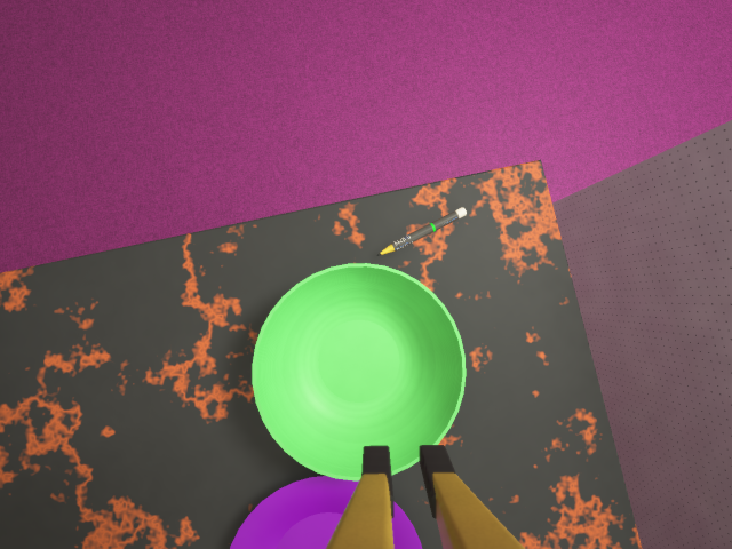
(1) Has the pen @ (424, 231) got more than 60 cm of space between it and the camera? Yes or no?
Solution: No.
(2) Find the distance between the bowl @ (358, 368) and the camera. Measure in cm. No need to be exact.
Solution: Approx. 34 cm.
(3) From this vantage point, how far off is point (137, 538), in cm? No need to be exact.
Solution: Approx. 33 cm.
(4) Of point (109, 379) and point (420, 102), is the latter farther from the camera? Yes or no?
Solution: Yes.
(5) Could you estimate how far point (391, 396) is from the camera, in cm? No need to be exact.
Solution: Approx. 34 cm.
